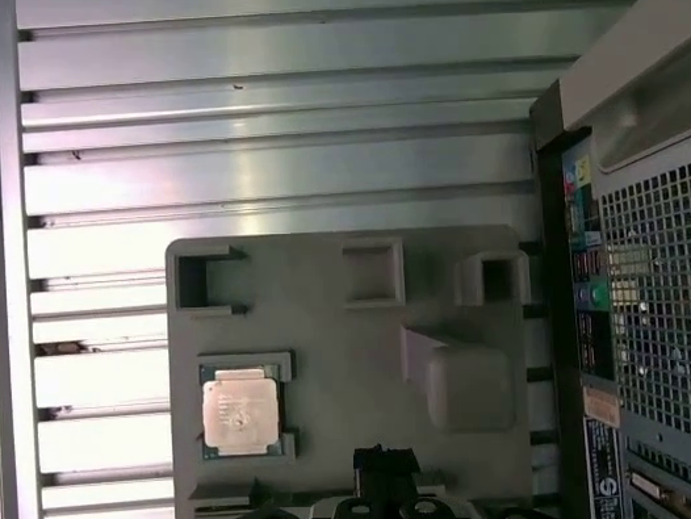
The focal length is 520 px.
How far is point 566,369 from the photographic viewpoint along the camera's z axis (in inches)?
12.09

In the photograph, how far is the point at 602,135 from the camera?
0.876 feet

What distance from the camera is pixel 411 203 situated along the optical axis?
32.8 cm

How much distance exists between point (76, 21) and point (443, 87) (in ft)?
0.78

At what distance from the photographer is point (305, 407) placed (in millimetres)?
313

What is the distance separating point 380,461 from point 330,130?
0.751 ft

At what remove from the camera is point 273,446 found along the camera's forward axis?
11.86 inches

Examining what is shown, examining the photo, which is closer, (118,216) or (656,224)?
(656,224)

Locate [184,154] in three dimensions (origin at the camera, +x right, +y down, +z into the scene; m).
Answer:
(-0.101, -0.066, 0.329)

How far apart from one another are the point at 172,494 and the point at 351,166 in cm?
23.2

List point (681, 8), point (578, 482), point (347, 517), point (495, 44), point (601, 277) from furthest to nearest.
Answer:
point (495, 44)
point (578, 482)
point (601, 277)
point (681, 8)
point (347, 517)

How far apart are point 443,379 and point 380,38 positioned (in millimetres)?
241

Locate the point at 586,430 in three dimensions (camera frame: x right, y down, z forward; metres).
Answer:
(0.144, 0.102, 0.303)

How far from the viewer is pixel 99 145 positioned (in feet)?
1.08

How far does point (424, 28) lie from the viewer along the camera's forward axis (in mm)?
335

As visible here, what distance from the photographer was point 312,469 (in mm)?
311

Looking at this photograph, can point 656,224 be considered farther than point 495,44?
No

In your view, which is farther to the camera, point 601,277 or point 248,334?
point 248,334

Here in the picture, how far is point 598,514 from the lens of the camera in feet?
0.98

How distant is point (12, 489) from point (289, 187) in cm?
25.1

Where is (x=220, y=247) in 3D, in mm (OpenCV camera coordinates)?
(-68, -6, 282)

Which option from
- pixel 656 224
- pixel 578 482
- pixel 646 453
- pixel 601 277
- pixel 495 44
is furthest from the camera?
pixel 495 44
